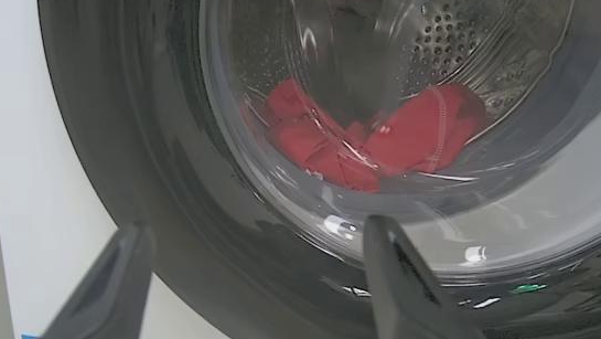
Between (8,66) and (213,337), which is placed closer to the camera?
(8,66)

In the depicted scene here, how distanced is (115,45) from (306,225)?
0.190m

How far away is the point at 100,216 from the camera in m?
0.404

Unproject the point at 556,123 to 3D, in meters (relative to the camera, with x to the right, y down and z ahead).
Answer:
(0.187, -0.034, 0.404)

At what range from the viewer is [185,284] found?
38.0 cm

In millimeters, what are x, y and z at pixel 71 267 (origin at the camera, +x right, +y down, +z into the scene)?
(-184, 79, 429)

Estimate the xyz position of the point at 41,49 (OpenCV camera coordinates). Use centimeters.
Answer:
(-16.4, -7.6, 32.8)

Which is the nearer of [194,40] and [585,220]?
[194,40]

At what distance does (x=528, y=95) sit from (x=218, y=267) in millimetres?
267

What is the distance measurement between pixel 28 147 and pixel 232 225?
15.2cm

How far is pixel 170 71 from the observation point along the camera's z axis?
334 mm

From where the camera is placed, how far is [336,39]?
0.396 m

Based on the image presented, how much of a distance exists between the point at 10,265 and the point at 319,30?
0.304m

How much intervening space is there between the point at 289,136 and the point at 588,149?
22.5cm

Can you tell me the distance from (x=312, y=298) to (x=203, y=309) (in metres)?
0.078

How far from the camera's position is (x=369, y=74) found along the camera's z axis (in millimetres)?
420

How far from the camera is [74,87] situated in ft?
1.043

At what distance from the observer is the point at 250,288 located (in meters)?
0.390

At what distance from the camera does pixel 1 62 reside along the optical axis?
33.2 cm

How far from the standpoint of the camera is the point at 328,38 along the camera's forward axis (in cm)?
39.3
